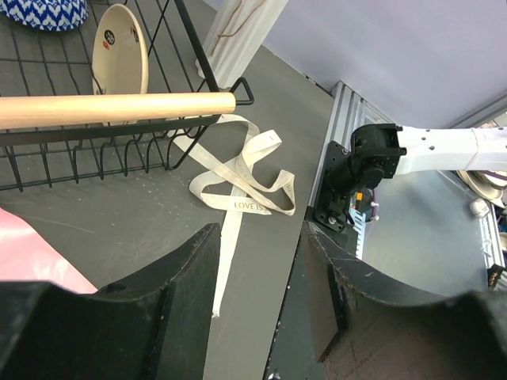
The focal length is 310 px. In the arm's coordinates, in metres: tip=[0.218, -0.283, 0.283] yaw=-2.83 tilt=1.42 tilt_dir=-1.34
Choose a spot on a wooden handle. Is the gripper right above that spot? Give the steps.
Wooden handle: pixel (27, 111)
Spot straight below the gripper: (156, 310)
Gap right in the image ≈ -0.127 m
Gap up in the image ≈ 0.075 m
Image right, in the arm's axes = (cos(yaw), sin(yaw)) = (cos(-2.83), sin(-2.83)) = (-0.952, -0.307)
Image up, in the arm's axes = (-sin(yaw), cos(yaw)) = (0.307, -0.952)
Move = gap right × image right + gap up × image up = -0.127 × (-0.952, -0.307) + 0.075 × (0.307, -0.952) = (0.144, -0.032) m
Goal = tip + move = (0.218, -0.283) + (0.144, -0.032) = (0.362, -0.315) m
Length of the move = √(0.144² + (-0.032)²) = 0.148 m
Lined up (within 0.02 m)? 0.148 ≥ 0.02, so no
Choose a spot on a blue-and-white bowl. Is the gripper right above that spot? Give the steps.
Blue-and-white bowl: pixel (46, 15)
Spot straight below the gripper: (156, 310)
Gap right in the image ≈ -0.209 m
Gap up in the image ≈ 0.334 m
Image right, in the arm's axes = (cos(yaw), sin(yaw)) = (cos(-2.83), sin(-2.83)) = (-0.952, -0.307)
Image up, in the arm's axes = (-sin(yaw), cos(yaw)) = (0.307, -0.952)
Move = gap right × image right + gap up × image up = -0.209 × (-0.952, -0.307) + 0.334 × (0.307, -0.952) = (0.302, -0.254) m
Goal = tip + move = (0.218, -0.283) + (0.302, -0.254) = (0.520, -0.537) m
Length of the move = √(0.302² + (-0.254)²) = 0.395 m
Lined up (within 0.02 m)? 0.395 ≥ 0.02, so no
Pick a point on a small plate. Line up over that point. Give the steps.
Small plate: pixel (120, 55)
Spot straight below the gripper: (156, 310)
Gap right in the image ≈ -0.109 m
Gap up in the image ≈ 0.280 m
Image right, in the arm's axes = (cos(yaw), sin(yaw)) = (cos(-2.83), sin(-2.83)) = (-0.952, -0.307)
Image up, in the arm's axes = (-sin(yaw), cos(yaw)) = (0.307, -0.952)
Move = gap right × image right + gap up × image up = -0.109 × (-0.952, -0.307) + 0.280 × (0.307, -0.952) = (0.190, -0.233) m
Goal = tip + move = (0.218, -0.283) + (0.190, -0.233) = (0.408, -0.516) m
Length of the move = √(0.190² + (-0.233)²) = 0.301 m
Already lined up (within 0.02 m)? 0.301 ≥ 0.02, so no
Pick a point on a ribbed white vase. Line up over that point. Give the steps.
Ribbed white vase: pixel (231, 53)
Spot straight below the gripper: (156, 310)
Gap right in the image ≈ 0.036 m
Gap up in the image ≈ 0.372 m
Image right, in the arm's axes = (cos(yaw), sin(yaw)) = (cos(-2.83), sin(-2.83)) = (-0.952, -0.307)
Image up, in the arm's axes = (-sin(yaw), cos(yaw)) = (0.307, -0.952)
Move = gap right × image right + gap up × image up = 0.036 × (-0.952, -0.307) + 0.372 × (0.307, -0.952) = (0.080, -0.365) m
Goal = tip + move = (0.218, -0.283) + (0.080, -0.365) = (0.298, -0.648) m
Length of the move = √(0.080² + (-0.365)²) = 0.374 m
Already lined up (within 0.02 m)? 0.374 ≥ 0.02, so no
